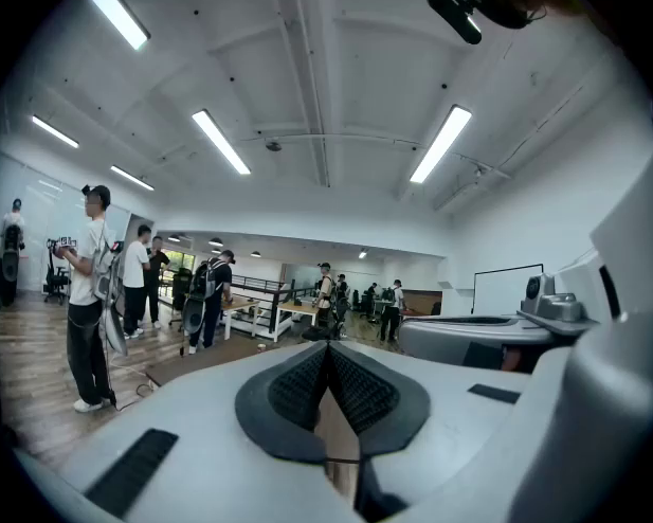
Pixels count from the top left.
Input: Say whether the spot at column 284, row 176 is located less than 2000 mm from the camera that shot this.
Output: no
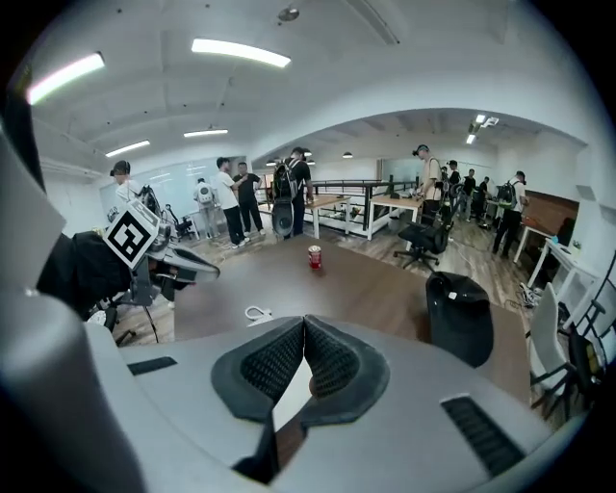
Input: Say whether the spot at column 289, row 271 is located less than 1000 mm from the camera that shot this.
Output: yes
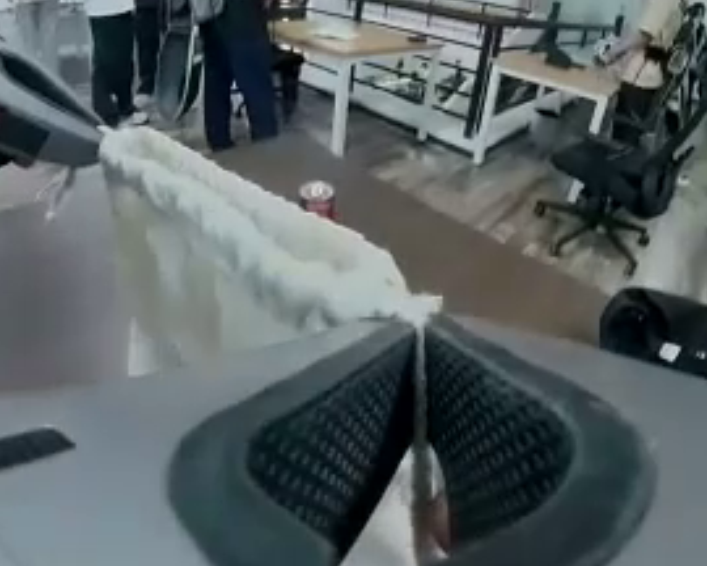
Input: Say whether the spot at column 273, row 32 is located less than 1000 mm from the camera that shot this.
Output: no
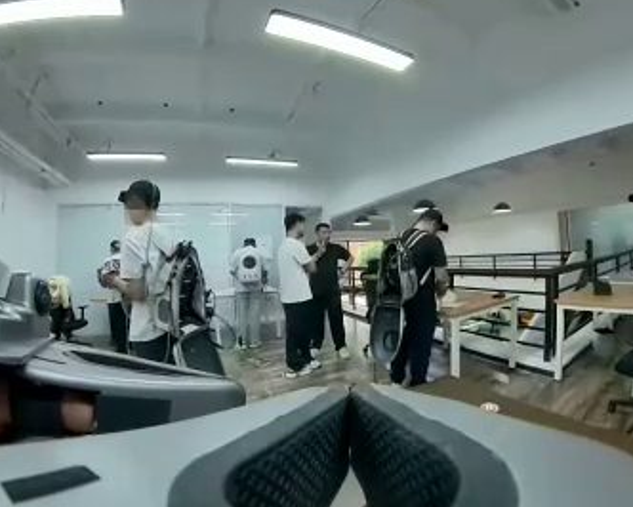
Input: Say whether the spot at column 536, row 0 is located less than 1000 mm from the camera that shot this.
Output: no
